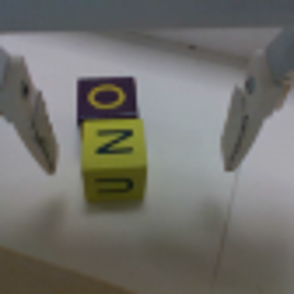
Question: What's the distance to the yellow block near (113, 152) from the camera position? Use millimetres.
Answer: approximately 193 millimetres

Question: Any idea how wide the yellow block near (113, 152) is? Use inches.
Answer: approximately 1.3 inches

